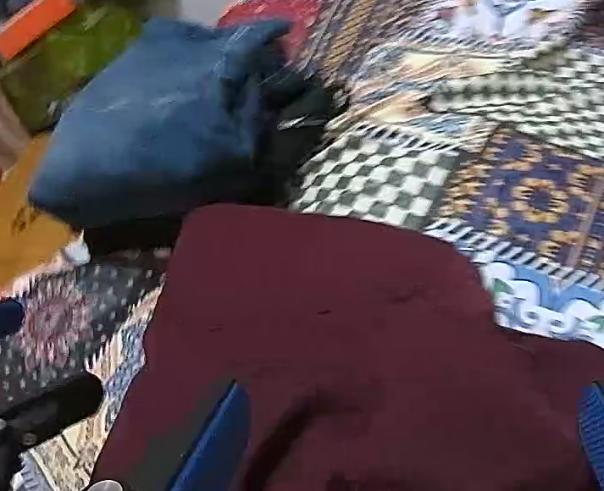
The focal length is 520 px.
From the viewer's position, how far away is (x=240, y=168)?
1.338 feet

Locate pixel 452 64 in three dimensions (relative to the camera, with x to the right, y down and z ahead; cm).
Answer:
(16.5, -20.8, 55.2)

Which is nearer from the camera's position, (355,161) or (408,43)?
(355,161)

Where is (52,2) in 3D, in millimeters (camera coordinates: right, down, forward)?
(-808, -734, 1362)

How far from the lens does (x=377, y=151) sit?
17.87 inches

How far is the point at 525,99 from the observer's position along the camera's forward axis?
48.1 cm

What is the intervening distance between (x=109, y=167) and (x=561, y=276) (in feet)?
1.227

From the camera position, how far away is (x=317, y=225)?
0.340 metres

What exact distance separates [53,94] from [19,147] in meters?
0.290

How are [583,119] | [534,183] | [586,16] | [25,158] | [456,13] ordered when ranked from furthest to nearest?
[25,158], [456,13], [586,16], [583,119], [534,183]

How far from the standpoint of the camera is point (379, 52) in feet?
2.010

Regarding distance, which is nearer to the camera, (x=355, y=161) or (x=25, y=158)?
(x=355, y=161)

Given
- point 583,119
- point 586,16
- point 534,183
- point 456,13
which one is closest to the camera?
point 534,183

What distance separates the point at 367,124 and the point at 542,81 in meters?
0.201

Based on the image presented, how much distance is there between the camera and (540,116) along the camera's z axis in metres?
0.456

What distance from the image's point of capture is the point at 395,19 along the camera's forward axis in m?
0.640

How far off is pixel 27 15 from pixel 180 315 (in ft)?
4.846

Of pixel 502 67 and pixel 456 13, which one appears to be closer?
pixel 502 67

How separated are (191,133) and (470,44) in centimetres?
36.2

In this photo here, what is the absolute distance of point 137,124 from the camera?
17.17 inches

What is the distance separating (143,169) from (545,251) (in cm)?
32.2

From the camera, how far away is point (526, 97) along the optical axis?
0.481 m

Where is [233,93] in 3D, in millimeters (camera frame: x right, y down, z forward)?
(-59, -123, 414)
